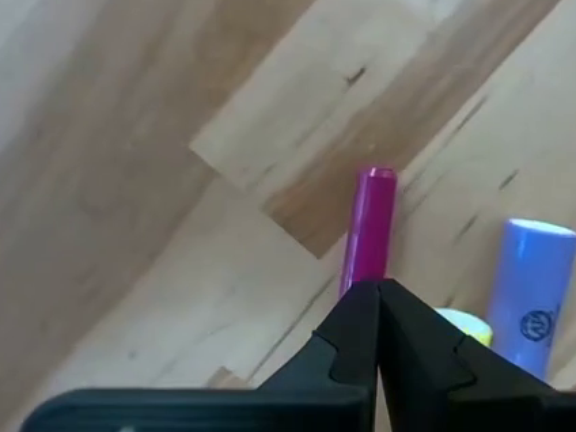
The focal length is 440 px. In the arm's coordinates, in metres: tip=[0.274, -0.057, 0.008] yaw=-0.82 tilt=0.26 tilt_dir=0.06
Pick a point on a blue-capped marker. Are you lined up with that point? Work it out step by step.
Blue-capped marker: pixel (531, 296)
Spot straight below the gripper: (371, 289)
Gap right in the picture ≈ 0.038 m
Gap up in the picture ≈ 0.000 m
Picture right, in the arm's axes = (cos(yaw), sin(yaw)) = (cos(-0.82), sin(-0.82)) = (0.682, -0.731)
Picture up, in the arm's axes = (-sin(yaw), cos(yaw)) = (0.731, 0.682)
Move = gap right * picture right + gap up * picture up = 0.038 * (0.682, -0.731) + 0.000 * (0.731, 0.682) = (0.026, -0.028) m
New position = tip + move = (0.274, -0.057) + (0.026, -0.028) = (0.300, -0.085) m
Distance to move = sqrt(0.026^2 + (-0.028)^2) = 0.038 m
Lined up (within 0.02 m)? 0.038 >= 0.02, so no
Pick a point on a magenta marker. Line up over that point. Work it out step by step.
Magenta marker: pixel (368, 228)
Spot straight below the gripper: (371, 289)
Gap right in the picture ≈ -0.003 m
Gap up in the picture ≈ 0.018 m
Picture right, in the arm's axes = (cos(yaw), sin(yaw)) = (cos(-0.82), sin(-0.82)) = (0.682, -0.731)
Picture up, in the arm's axes = (-sin(yaw), cos(yaw)) = (0.731, 0.682)
Move = gap right * picture right + gap up * picture up = -0.003 * (0.682, -0.731) + 0.018 * (0.731, 0.682) = (0.011, 0.014) m
New position = tip + move = (0.274, -0.057) + (0.011, 0.014) = (0.285, -0.043) m
Distance to move = sqrt(0.011^2 + 0.014^2) = 0.018 m
Lined up before the move (within 0.02 m)? 0.018 < 0.02, so yes
